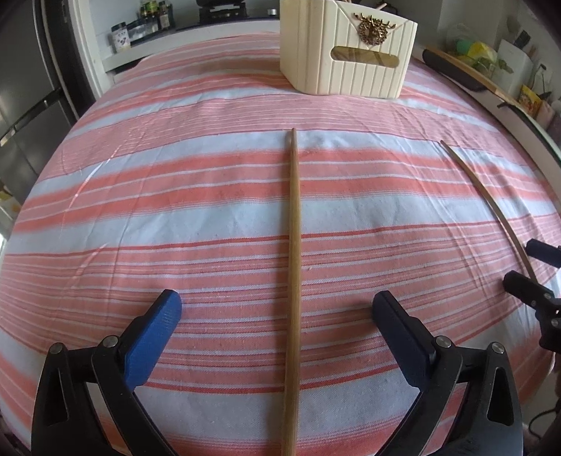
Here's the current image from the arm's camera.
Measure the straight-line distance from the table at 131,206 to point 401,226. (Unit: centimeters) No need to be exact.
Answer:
About 19 cm
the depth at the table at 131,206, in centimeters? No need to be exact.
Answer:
About 14 cm
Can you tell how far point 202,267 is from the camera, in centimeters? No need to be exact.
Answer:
About 12 cm
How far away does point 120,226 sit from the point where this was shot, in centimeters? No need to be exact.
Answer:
About 13 cm
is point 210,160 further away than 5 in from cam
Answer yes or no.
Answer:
Yes
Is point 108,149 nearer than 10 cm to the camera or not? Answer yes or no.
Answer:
No
